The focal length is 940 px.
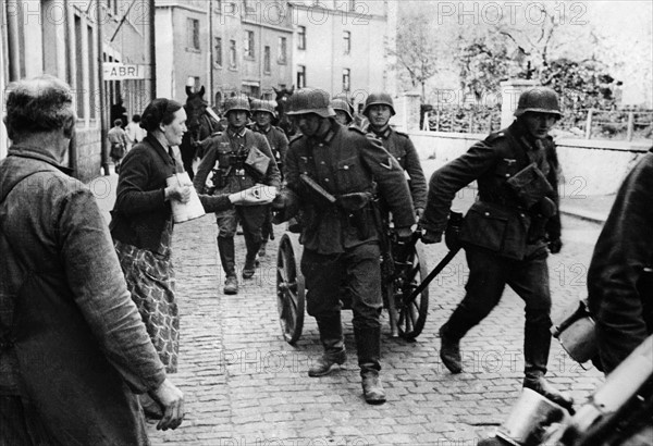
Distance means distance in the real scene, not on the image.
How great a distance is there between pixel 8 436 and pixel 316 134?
11.8 feet

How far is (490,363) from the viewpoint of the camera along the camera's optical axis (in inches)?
267

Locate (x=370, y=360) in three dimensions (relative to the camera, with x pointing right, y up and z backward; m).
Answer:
(0.28, -0.88, -6.02)

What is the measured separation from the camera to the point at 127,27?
104ft

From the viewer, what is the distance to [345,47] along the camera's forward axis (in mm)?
75688

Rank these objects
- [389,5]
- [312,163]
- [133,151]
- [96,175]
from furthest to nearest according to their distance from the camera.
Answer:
[389,5]
[96,175]
[312,163]
[133,151]

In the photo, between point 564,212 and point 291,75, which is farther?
point 291,75

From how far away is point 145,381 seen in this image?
3025 millimetres

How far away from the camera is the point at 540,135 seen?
19.7 feet

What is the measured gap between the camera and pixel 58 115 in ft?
10.0

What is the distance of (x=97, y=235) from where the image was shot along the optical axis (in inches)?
116

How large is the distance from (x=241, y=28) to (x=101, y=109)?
123 feet

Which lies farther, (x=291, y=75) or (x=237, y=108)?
(x=291, y=75)

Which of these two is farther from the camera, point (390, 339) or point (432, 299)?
point (432, 299)

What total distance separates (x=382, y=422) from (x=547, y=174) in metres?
1.95

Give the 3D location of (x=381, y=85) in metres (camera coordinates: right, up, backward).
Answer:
(4.44, 11.13, -76.06)

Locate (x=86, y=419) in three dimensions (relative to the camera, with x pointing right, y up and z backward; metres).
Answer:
(-0.77, -0.63, -3.04)

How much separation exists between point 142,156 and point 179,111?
328 millimetres

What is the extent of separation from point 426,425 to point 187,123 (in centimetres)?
1469

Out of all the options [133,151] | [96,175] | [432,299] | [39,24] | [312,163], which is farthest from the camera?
[96,175]

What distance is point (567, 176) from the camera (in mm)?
21531

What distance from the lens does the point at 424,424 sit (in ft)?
17.8

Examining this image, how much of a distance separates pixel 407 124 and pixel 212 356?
1033 inches
